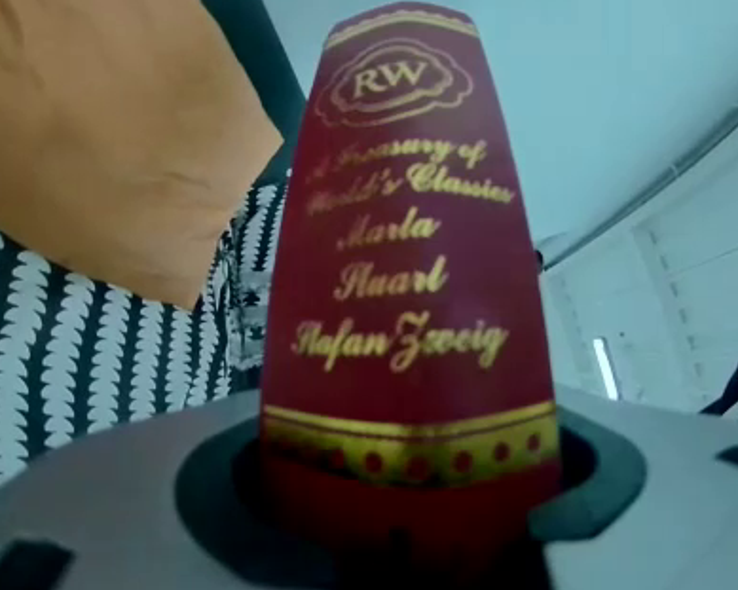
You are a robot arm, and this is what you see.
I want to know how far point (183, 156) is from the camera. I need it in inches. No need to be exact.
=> about 12 inches
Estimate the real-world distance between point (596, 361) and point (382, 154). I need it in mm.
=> about 3615 millimeters
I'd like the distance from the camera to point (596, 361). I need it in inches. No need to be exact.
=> about 102 inches
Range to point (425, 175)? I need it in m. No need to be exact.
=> about 0.07 meters
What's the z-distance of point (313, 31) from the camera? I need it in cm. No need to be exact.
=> about 37 centimeters
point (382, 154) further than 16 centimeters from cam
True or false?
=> false
